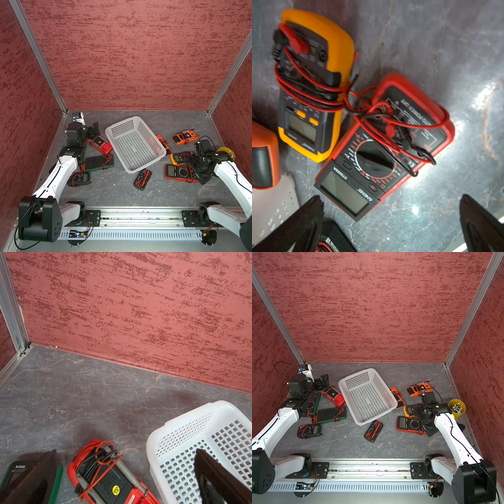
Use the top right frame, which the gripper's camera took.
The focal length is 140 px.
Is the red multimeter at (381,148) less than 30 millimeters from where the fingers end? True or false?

false

